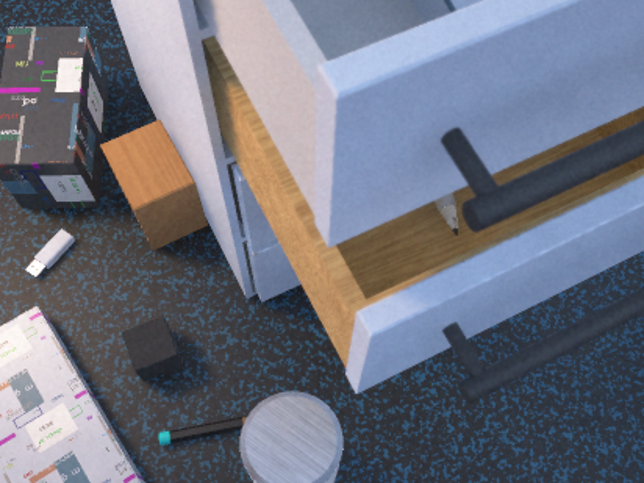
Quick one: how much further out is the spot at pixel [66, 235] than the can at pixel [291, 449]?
7.3 inches

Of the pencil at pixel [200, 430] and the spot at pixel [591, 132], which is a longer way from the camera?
the pencil at pixel [200, 430]

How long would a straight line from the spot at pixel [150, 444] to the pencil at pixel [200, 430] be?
1.7 inches

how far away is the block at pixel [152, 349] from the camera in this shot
22.5 inches

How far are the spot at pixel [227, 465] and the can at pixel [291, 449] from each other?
5.3 inches

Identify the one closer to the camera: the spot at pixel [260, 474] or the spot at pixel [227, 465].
the spot at pixel [260, 474]

